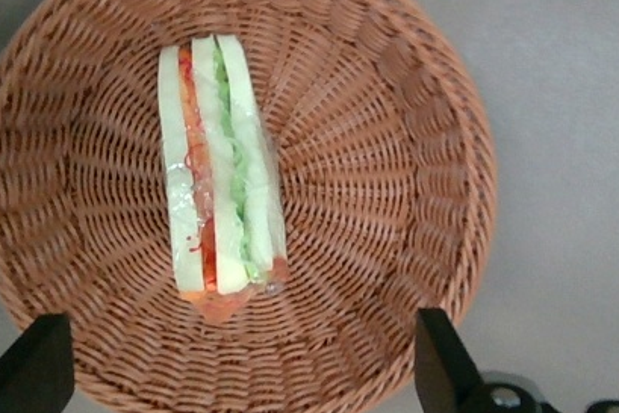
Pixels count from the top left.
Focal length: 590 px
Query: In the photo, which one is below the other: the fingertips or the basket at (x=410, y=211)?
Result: The fingertips
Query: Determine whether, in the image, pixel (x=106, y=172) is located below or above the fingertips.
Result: Above
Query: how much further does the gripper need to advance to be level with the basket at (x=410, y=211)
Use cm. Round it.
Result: About 20 cm
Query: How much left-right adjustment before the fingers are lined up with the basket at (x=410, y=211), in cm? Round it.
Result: Right: 7 cm
